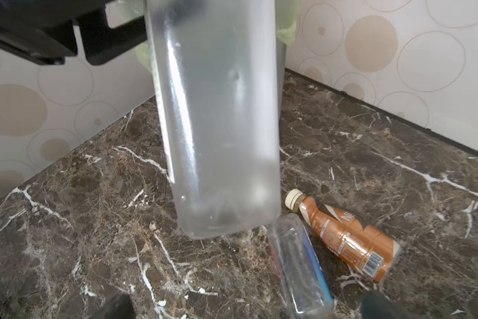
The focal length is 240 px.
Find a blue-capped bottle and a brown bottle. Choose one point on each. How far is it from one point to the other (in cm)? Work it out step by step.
Blue-capped bottle: pixel (301, 275), depth: about 28.6 cm
Brown bottle: pixel (345, 242), depth: about 30.7 cm
Difference across the image: about 7.0 cm
Depth difference = 30.7 - 28.6 = 2.1 cm
Total distance = sqrt(difference across the image^2 + depth difference^2) = sqrt(7.0^2 + 2.1^2) = 7.3 cm
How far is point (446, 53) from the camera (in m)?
0.409
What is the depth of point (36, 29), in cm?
8.4
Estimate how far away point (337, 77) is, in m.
0.576
